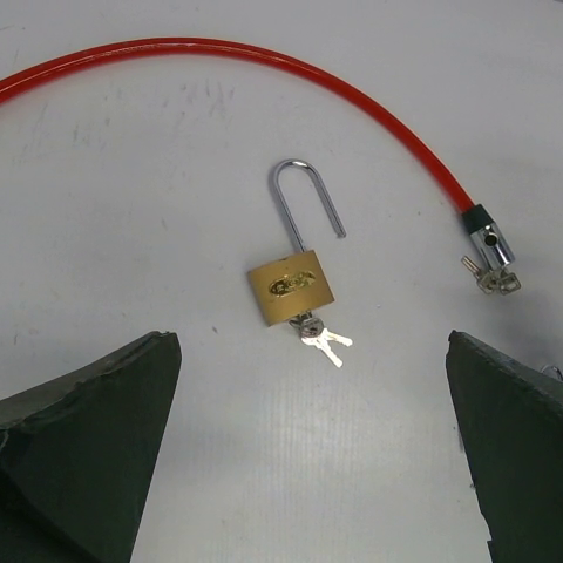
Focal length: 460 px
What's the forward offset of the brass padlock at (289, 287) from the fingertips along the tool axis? 14.1 cm in the pointing direction.
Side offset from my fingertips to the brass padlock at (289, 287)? That's 1.8 cm left.
